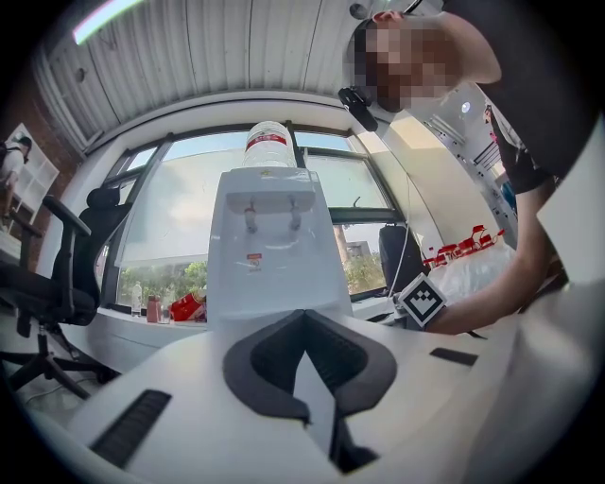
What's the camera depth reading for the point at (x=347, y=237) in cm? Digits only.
113.3
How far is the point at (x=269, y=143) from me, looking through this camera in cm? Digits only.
50.8
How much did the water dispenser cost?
I can't tell what the water dispenser cost from a photo.
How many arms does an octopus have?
An octopus has eight arms.
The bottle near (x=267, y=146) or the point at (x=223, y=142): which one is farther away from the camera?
point at (x=223, y=142)
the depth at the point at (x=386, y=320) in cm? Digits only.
22.8
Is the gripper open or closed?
The gripper's jaws look closed at their tips, with a gap between them nearer the camera.
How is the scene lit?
It is brightly lit, with daylight coming through the windows and a light on at the ceiling.
